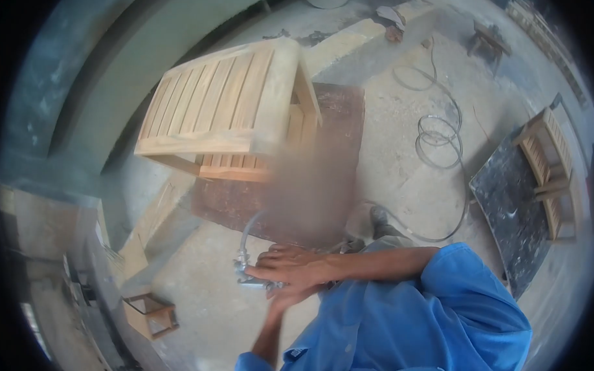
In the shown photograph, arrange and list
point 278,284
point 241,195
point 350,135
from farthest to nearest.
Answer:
1. point 241,195
2. point 350,135
3. point 278,284

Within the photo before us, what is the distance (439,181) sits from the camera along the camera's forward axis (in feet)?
3.92

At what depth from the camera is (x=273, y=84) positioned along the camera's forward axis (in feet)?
1.16

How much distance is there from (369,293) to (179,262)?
2.02 meters

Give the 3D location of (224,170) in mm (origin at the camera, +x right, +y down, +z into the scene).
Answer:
(-277, -59, 720)

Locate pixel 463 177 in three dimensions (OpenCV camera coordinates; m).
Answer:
(1.289, -0.069, 1.139)

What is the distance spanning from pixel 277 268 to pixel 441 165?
4.781ft

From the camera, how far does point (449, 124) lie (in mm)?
1254

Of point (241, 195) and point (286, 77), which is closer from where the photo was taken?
point (286, 77)

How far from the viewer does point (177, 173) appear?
113.7cm

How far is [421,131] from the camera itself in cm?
128.5

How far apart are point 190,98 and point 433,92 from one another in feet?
6.16

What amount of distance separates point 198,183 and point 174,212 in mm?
517

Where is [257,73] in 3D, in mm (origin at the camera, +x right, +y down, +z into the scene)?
(-85, -237, 366)

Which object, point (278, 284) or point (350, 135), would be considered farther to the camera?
point (350, 135)

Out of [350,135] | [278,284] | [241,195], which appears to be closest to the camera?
[278,284]

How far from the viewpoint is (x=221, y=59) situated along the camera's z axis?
0.41m

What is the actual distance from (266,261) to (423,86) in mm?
1882

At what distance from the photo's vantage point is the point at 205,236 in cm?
157.9

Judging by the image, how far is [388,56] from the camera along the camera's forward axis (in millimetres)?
1378

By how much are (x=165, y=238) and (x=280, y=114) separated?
5.115ft

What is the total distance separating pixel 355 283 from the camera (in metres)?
0.37
